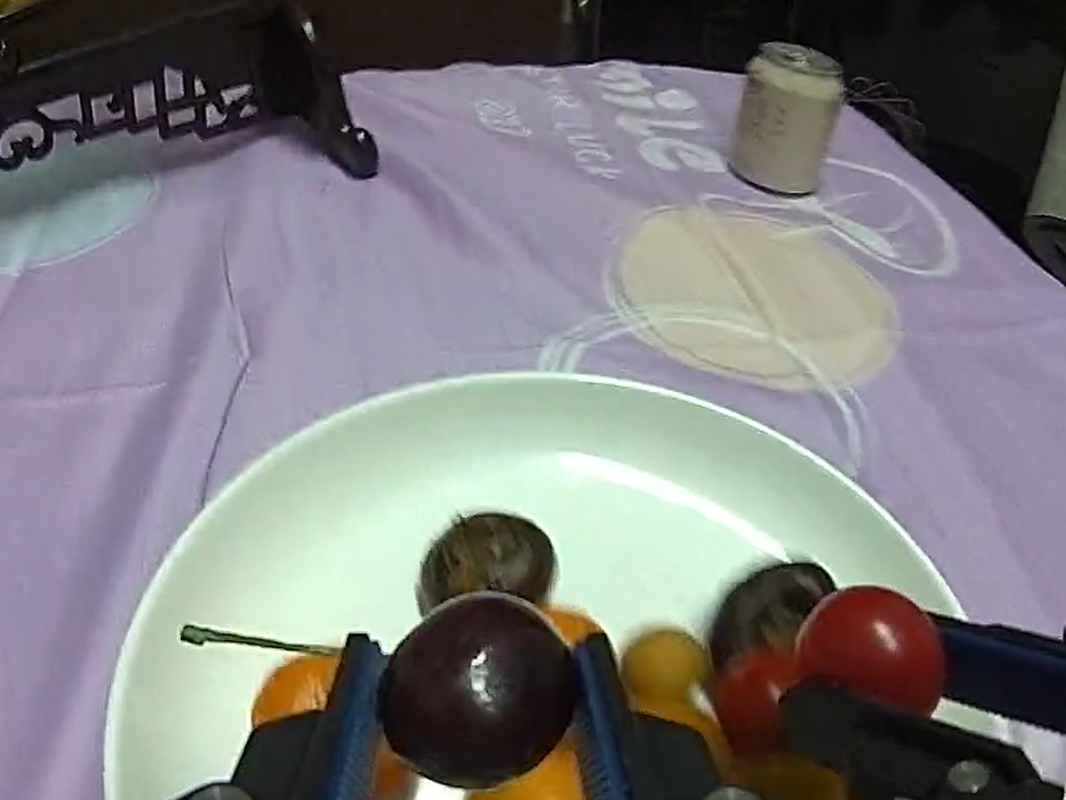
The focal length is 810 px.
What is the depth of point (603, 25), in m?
1.022
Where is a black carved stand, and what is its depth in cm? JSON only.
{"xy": [5, 155], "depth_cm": 38.0}
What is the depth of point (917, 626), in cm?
13.9
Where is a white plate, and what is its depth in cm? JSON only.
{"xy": [604, 456], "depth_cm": 28.6}
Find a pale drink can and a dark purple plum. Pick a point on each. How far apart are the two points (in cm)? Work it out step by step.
Pale drink can: pixel (789, 119), depth ~ 44.6 cm
Dark purple plum: pixel (479, 688), depth ~ 10.7 cm
Offset across the image ~ 30.6 cm
Depth offset = 44.6 - 10.7 = 33.9 cm
Distance = sqrt(offset across the image**2 + depth offset**2) = sqrt(30.6**2 + 33.9**2) = 45.7 cm
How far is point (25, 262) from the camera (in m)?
0.388
